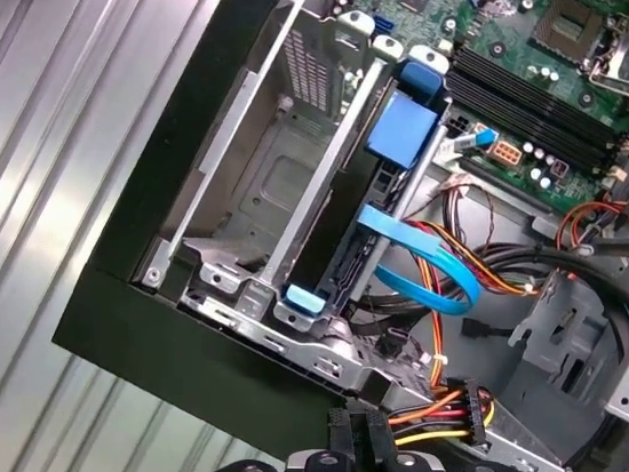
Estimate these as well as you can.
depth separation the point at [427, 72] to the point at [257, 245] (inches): 6.3
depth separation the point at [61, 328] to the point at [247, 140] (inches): 5.0
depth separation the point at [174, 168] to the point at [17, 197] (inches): 7.0
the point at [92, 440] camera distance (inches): 13.9
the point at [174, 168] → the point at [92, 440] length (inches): 11.2
